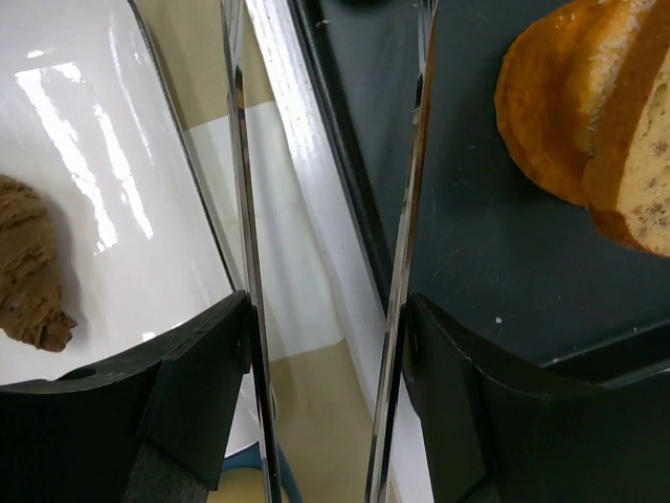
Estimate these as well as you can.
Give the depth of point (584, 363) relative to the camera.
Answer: 267 mm
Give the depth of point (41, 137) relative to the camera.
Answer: 205 mm
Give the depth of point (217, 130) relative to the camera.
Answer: 216 mm
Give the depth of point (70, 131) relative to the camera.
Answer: 205 mm
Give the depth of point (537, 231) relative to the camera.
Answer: 257 mm
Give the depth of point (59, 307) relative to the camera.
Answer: 202 mm
